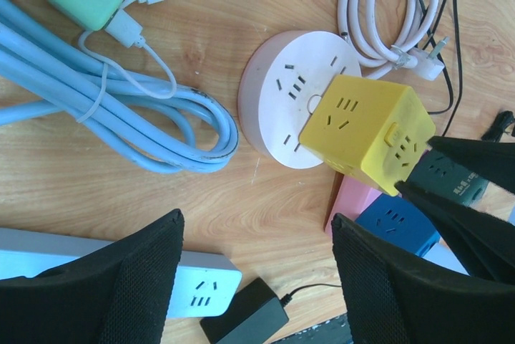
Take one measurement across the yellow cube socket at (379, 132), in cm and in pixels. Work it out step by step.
Physical size ≈ 8.0 cm
Edge pixels: (322, 98), (420, 156)
Size in pixels = sqrt((420 - 322)^2 + (156 - 98)^2) = 114 px
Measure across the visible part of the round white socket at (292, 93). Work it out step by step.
Physical size ≈ 9.1 cm
Edge pixels: (265, 154), (321, 31)
Size in pixels = sqrt((321 - 265)^2 + (154 - 31)^2) = 135 px
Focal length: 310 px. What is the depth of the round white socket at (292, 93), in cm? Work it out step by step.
Depth = focal length * physical size / size in pixels = 310 * 9.1 / 135 = 20.9 cm
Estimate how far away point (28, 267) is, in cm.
16.1
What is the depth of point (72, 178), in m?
0.18
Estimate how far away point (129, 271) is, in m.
0.09
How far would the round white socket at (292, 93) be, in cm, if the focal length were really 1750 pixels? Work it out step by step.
Depth = focal length * physical size / size in pixels = 1750 * 9.1 / 135 = 118.0 cm
